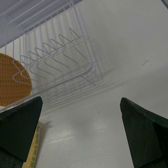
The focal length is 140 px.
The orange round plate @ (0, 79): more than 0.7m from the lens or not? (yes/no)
no

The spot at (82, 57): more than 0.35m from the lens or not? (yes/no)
yes

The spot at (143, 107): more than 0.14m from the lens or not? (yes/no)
yes

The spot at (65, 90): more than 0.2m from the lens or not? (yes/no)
yes

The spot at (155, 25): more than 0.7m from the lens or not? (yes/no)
no

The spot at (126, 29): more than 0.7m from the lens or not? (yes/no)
no

